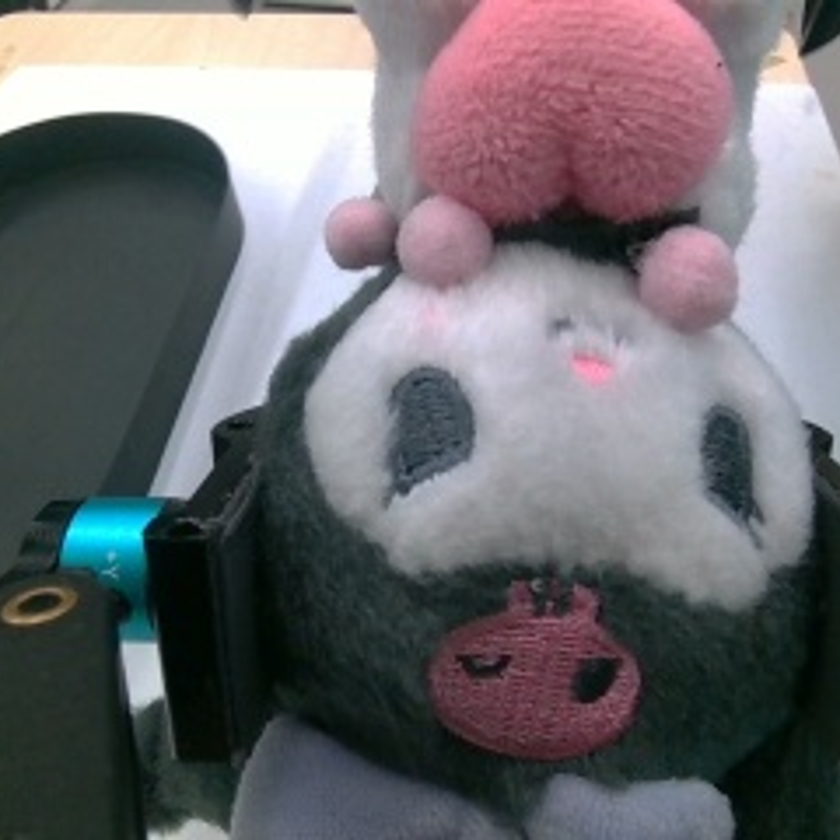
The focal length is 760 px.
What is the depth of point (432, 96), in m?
0.063
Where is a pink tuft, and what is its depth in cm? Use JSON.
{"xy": [687, 267], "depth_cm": 6.0}
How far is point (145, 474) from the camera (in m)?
0.280
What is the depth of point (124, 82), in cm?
47.6
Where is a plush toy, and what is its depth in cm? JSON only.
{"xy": [537, 572], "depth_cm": 5.8}
